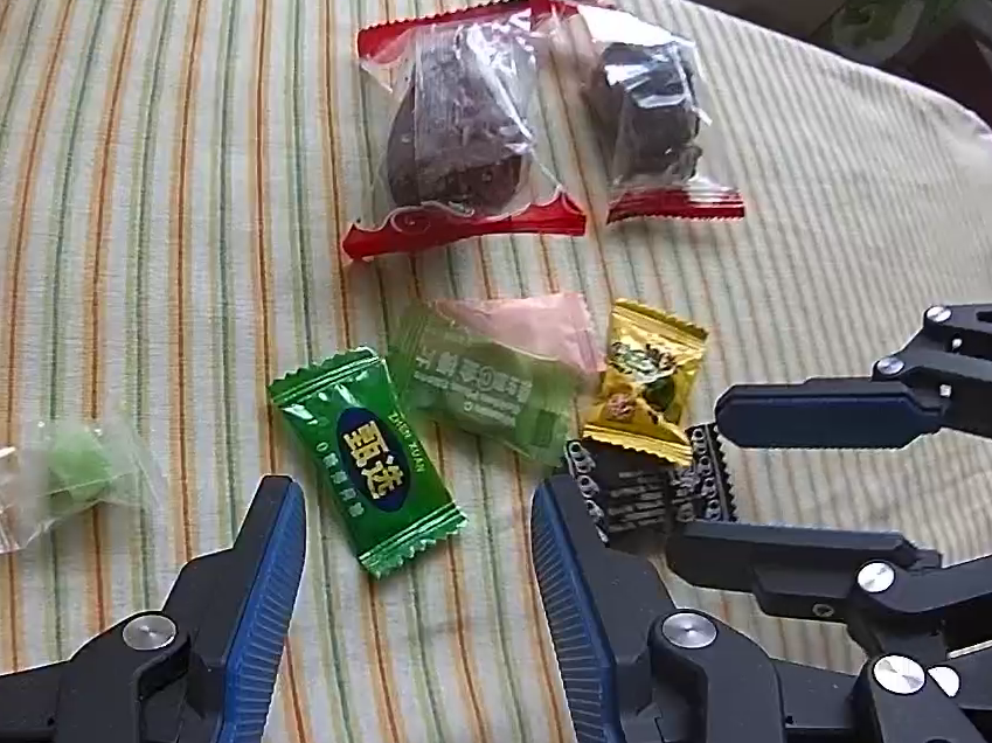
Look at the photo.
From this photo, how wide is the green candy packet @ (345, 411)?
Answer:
Approximately 0.8 in.
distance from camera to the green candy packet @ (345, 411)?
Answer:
The depth is 5.8 in.
